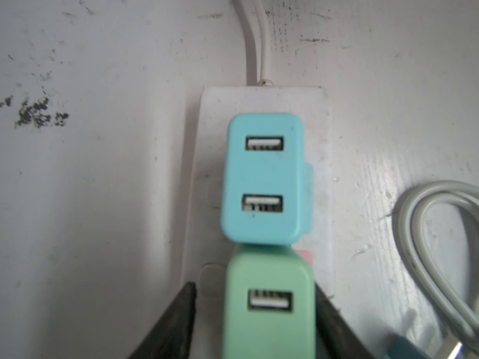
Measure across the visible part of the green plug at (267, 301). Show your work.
Physical size ≈ 2.5 cm
Edges: (224, 301), (314, 301)
Size in pixels = 314 - 224 = 90 px
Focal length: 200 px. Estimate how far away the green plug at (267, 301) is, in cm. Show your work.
Depth = focal length * physical size / size in pixels = 200 * 2.5 / 90 = 5.6 cm
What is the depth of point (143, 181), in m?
0.146
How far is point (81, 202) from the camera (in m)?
0.148
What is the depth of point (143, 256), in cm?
13.7
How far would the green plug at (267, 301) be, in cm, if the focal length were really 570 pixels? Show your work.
Depth = focal length * physical size / size in pixels = 570 * 2.5 / 90 = 15.8 cm
